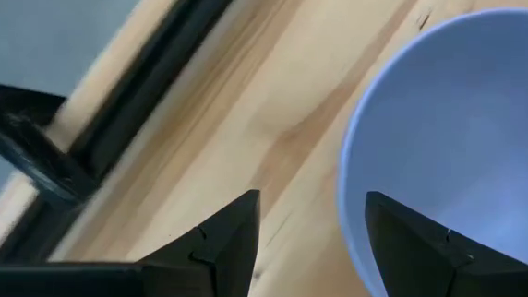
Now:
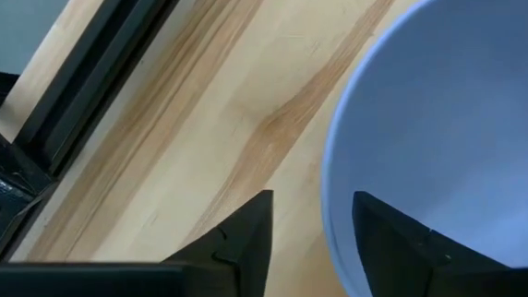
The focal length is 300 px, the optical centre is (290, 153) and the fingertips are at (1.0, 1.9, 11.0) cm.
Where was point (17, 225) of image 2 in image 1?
[62, 226]
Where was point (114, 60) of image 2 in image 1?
[155, 85]
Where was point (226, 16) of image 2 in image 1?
[251, 45]
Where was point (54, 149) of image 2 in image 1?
[100, 160]
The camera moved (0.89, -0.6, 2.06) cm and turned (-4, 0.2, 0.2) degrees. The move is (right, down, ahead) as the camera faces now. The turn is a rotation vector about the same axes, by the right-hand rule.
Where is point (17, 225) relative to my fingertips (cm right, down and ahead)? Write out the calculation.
Match in image 1: (62, 226)
Lens distortion: small
With the camera's turn undone = (62, 226) rotated by (4, -0.2, -0.2) degrees = (64, 205)
Disparity in x = 64 - 17 = 47 px
Pixels from centre = 64 - 290 = -226 px
Depth = (focal length * move right - pixels from centre * move ahead) / disparity = (300 * 0.89 - (-226) * 2.06) / 47 = (267 - (-465.56)) / 47 = 732.56 / 47 = 15.6 cm
Right of the camera ≈ -14.4 cm
Down from the camera ≈ 3.8 cm
From the fingertips = (right, down, depth) - fingertips = (-14.4, 3.8, 15.6) - (1.0, 1.9, 11.0) = (-15.4, 1.9, 4.6) cm
Would the fingertips close on that exact spot? no
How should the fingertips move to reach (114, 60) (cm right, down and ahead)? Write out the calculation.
Match in image 1: (155, 85)
Lens distortion: small
With the camera's turn undone = (155, 85) rotated by (4, -0.2, -0.2) degrees = (151, 63)
Disparity in x = 151 - 114 = 37 px
Pixels from centre = 151 - 290 = -139 px
Depth = (focal length * move right - pixels from centre * move ahead) / disparity = (300 * 0.89 - (-139) * 2.06) / 37 = (267 - (-286.34)) / 37 = 553.34 / 37 = 15.0 cm
Right of the camera = (x - centre x) * depth / focal length = (114 - 290) * 15.0 / 300 = -8.8 cm
Down from the camera = (y - centre y) * depth / focal length = (60 - 153) * 15.0 / 300 = -4.7 cm
From the fingertips = (right, down, depth) - fingertips = (-8.8, -4.7, 15.0) - (1.0, 1.9, 11.0) = (-9.8, -6.6, 4.0) cm
Would the fingertips close on that exact spot? no
